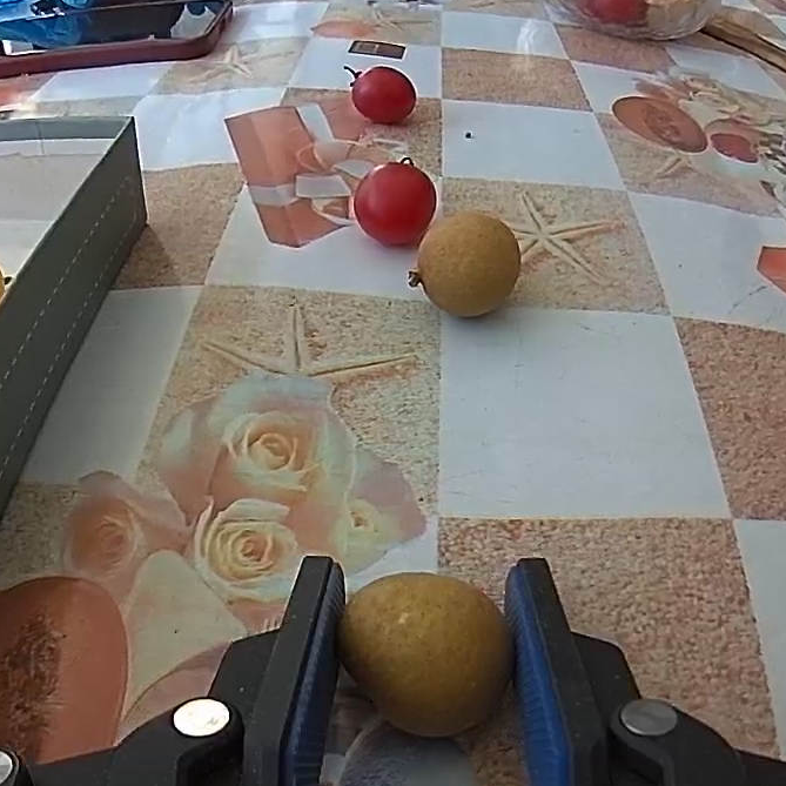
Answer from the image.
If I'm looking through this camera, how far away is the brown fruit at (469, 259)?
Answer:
about 6.6 in
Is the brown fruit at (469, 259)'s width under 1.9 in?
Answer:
yes
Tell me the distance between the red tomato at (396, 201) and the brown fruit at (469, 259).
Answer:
about 1.4 in
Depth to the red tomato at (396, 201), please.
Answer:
about 7.5 in
